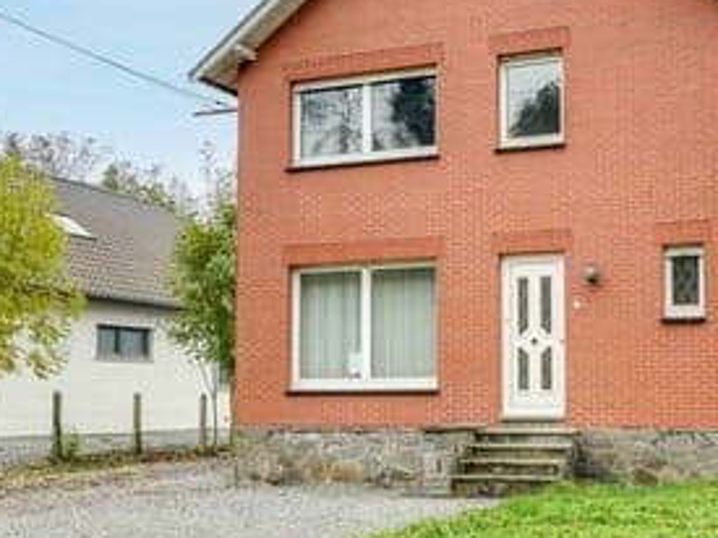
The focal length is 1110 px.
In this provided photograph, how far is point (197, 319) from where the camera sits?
22.4 meters

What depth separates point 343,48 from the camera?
1590 cm

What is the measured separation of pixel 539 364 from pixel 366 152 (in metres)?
3.86

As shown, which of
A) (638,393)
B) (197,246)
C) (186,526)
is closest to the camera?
(186,526)

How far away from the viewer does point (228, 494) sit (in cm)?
1432

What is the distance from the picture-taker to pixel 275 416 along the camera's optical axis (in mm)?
15852

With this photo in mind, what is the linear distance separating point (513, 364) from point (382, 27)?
5.06m

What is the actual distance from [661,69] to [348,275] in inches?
206

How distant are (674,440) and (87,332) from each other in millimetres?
15254

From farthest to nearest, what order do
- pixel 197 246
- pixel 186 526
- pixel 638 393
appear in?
1. pixel 197 246
2. pixel 638 393
3. pixel 186 526

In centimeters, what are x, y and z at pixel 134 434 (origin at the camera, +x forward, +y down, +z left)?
(2397, 344, 461)

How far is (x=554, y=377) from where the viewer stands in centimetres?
1421

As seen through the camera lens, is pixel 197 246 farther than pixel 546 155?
Yes

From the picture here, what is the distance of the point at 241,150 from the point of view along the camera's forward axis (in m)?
16.6

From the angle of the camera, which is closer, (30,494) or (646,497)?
(646,497)

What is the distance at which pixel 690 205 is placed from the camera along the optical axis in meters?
13.4

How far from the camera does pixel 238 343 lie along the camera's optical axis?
16323mm

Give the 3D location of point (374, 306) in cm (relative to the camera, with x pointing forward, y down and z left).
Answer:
(1565, 53, -24)

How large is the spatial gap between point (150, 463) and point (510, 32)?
428 inches

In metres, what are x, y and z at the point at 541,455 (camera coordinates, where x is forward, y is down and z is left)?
(13.58, 2.29, -2.25)

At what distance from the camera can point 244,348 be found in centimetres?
1626

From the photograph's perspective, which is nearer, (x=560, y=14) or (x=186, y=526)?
(x=186, y=526)

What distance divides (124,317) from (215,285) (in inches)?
195
